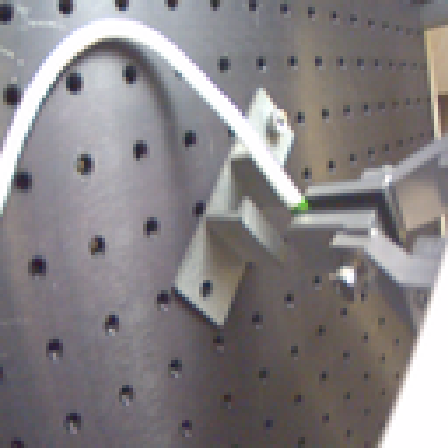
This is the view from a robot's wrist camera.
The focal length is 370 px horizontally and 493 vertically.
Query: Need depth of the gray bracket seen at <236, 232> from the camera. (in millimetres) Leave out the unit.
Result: 157
